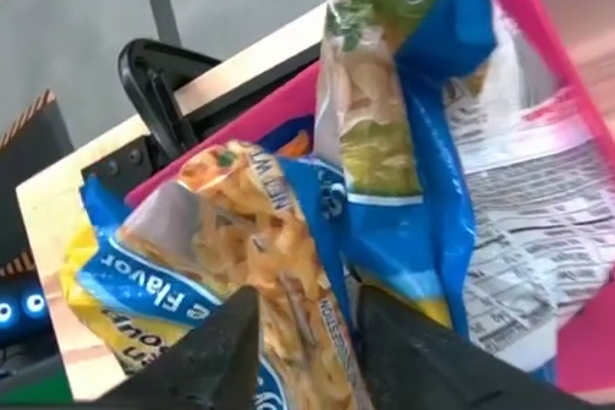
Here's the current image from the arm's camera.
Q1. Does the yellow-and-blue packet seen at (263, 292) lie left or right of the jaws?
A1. Left

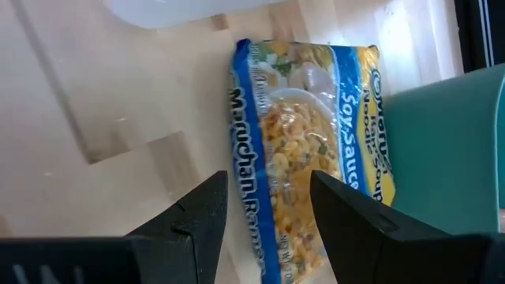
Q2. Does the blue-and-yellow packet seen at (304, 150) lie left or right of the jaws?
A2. Right

